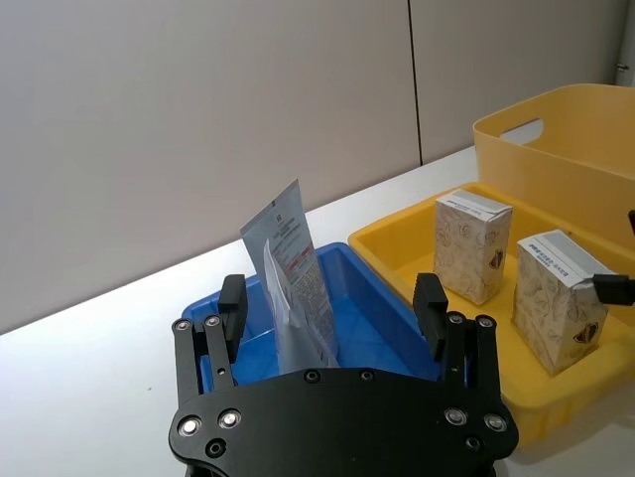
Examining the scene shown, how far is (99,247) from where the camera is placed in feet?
1.661

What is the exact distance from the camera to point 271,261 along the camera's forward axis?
0.217 meters

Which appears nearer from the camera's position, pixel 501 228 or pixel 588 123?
pixel 501 228

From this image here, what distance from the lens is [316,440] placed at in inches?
4.14

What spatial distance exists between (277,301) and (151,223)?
0.380 m

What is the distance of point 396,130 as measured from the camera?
622 millimetres

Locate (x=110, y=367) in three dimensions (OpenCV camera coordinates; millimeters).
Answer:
(-221, 137, 416)

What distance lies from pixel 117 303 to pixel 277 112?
0.328m

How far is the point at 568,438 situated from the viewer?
27.3 centimetres

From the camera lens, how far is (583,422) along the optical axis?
281 mm

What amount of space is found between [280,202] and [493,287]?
9.00 inches

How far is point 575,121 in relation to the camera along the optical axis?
525mm

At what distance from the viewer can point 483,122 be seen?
0.475m

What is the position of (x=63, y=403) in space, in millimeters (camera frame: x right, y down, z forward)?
(-251, 163, 383)

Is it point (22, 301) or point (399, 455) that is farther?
point (22, 301)

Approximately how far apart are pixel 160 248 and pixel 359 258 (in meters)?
0.306

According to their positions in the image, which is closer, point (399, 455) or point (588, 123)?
point (399, 455)
